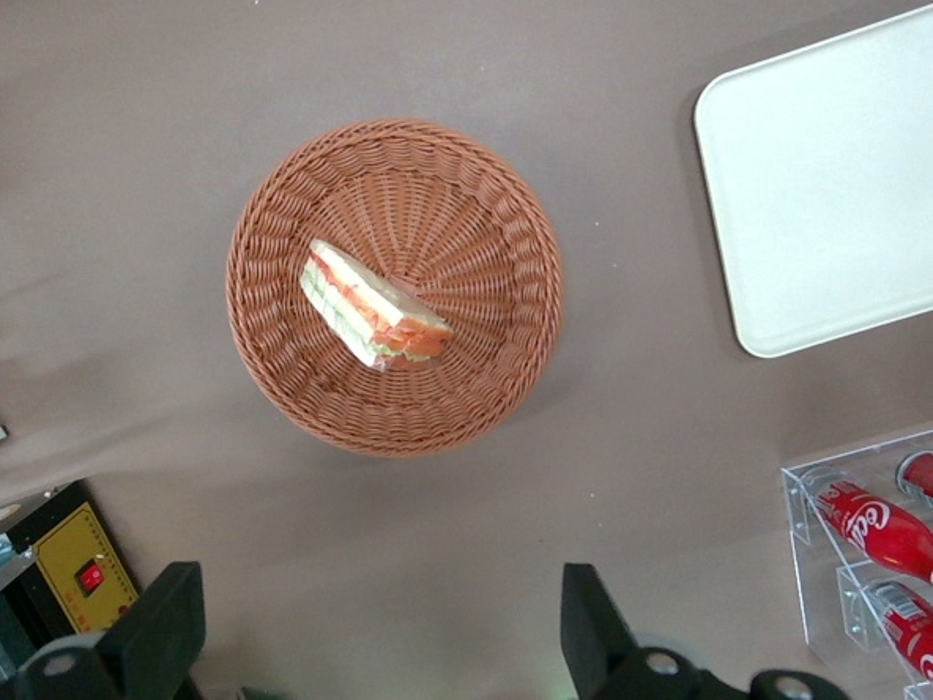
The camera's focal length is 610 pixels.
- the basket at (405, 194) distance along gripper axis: 41.7 cm
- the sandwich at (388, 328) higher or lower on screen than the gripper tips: higher
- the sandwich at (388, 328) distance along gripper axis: 31.9 cm
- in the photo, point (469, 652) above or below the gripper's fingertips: below
